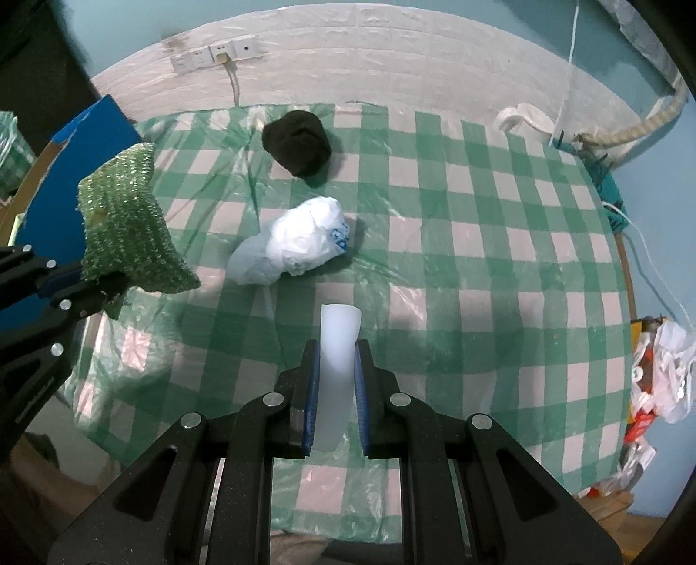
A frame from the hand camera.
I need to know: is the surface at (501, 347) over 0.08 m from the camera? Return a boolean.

True

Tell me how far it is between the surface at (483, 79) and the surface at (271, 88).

0.66 m

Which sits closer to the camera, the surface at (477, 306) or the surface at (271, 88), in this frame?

The surface at (477, 306)

